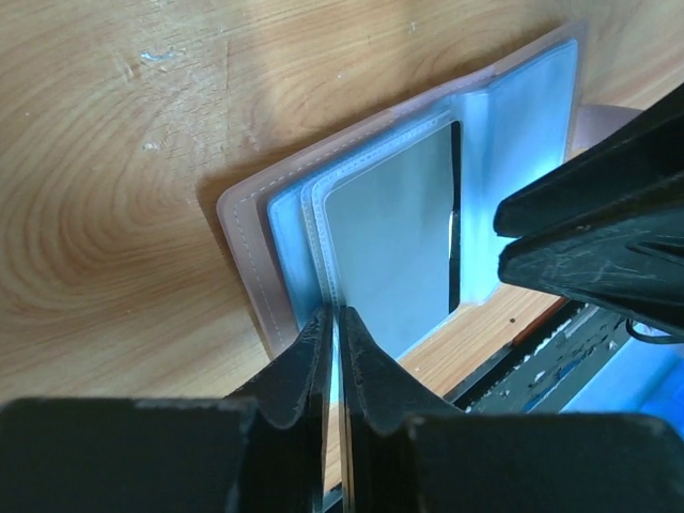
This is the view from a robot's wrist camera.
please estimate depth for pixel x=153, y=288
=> 11.8 centimeters
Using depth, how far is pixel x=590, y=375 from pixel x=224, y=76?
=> 41.8 centimeters
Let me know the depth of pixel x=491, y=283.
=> 20.0 centimeters
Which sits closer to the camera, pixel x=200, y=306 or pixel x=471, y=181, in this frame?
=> pixel x=200, y=306
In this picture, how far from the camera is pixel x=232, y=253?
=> 12.5 centimeters
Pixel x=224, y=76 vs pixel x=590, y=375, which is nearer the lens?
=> pixel x=224, y=76
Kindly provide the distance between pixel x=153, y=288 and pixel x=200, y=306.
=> 1.5 centimeters
